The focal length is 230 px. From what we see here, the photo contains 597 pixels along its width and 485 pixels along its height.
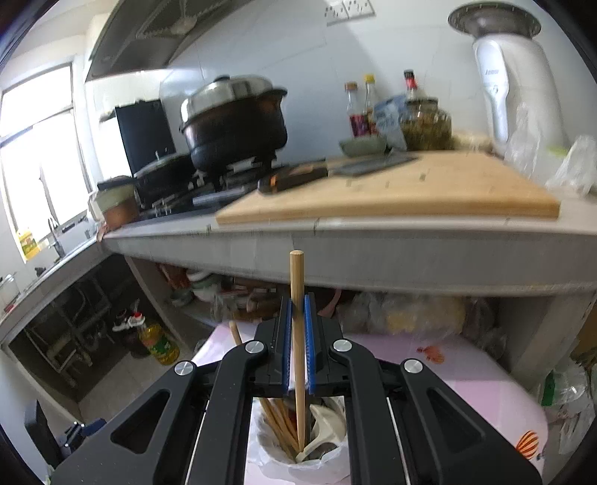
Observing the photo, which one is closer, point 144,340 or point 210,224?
point 210,224

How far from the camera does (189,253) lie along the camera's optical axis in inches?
15.53

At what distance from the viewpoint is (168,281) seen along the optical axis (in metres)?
1.003

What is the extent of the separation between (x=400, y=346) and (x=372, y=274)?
0.252 m

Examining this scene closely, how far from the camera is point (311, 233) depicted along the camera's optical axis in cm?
24.4

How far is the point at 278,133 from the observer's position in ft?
1.684

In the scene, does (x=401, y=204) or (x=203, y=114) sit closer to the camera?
(x=401, y=204)

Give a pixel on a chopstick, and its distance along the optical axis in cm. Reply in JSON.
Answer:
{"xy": [297, 336], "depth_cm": 11.7}

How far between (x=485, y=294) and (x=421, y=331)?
0.800 feet

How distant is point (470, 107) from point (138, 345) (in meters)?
1.878

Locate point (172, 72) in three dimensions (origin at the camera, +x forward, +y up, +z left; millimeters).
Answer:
(844, 945, 673)

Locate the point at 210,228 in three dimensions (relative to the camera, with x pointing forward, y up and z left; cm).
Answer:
(33.1, 2.7, 12.9)

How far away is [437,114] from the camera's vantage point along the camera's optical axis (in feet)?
1.178

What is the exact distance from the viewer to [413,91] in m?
0.482

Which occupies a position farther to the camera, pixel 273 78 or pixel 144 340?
pixel 144 340

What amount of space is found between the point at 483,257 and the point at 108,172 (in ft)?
5.843

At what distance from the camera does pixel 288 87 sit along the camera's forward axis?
2.218ft

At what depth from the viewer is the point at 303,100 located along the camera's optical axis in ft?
2.230
